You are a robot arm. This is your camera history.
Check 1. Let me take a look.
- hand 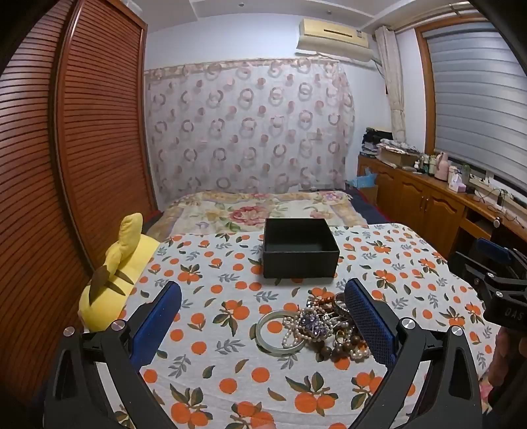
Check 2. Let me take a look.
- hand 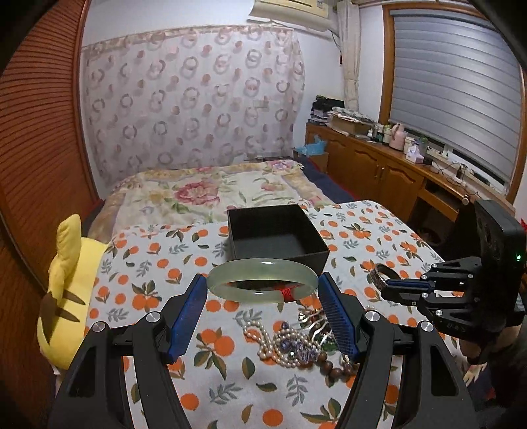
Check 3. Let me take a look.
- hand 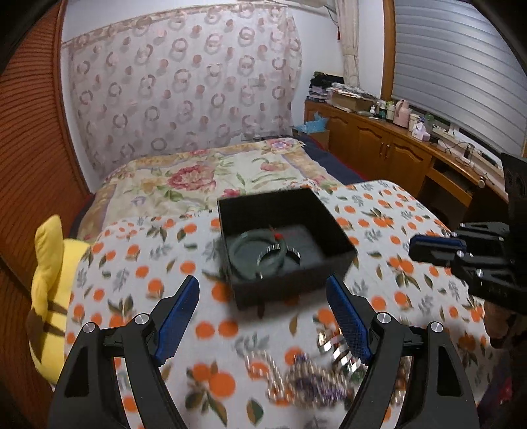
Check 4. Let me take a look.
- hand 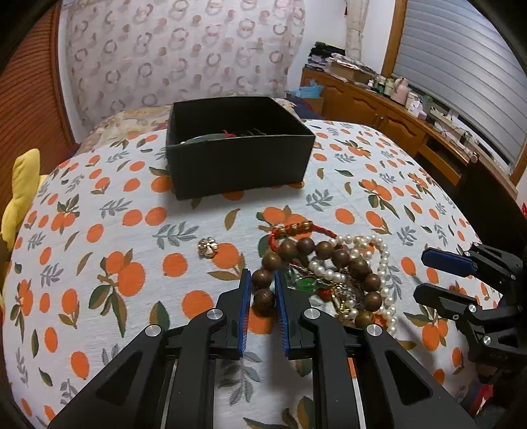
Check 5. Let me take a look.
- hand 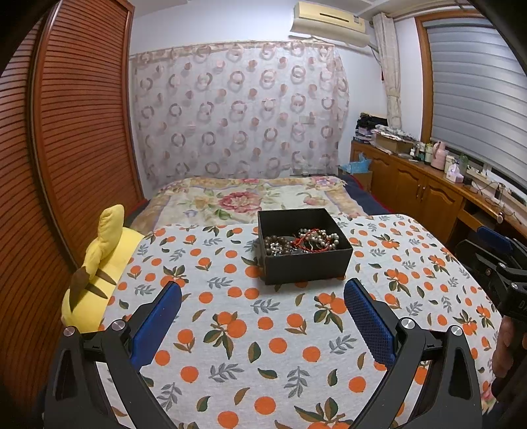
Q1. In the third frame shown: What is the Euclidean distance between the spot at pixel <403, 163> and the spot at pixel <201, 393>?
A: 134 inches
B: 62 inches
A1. B: 62 inches

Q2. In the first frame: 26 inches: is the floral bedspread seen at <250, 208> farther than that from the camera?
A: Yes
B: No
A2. A: Yes

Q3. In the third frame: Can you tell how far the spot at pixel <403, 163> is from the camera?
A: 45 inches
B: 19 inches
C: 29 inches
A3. A: 45 inches

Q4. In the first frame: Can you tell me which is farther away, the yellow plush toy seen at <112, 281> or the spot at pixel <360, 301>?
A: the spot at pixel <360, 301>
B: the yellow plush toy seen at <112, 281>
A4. B: the yellow plush toy seen at <112, 281>

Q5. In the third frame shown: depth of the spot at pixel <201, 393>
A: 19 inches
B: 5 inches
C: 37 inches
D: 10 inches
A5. B: 5 inches

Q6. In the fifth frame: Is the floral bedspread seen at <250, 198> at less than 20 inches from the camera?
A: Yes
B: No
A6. B: No

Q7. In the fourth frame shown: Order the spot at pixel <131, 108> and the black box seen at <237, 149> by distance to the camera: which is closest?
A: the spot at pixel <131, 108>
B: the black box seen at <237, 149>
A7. B: the black box seen at <237, 149>

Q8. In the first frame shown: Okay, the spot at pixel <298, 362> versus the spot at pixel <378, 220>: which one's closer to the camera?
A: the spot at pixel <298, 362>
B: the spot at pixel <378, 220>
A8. A: the spot at pixel <298, 362>

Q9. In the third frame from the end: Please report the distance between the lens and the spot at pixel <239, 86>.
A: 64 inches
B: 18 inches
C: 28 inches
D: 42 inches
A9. A: 64 inches

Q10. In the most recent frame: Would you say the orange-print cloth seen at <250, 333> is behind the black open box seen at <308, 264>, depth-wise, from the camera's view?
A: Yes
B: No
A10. B: No

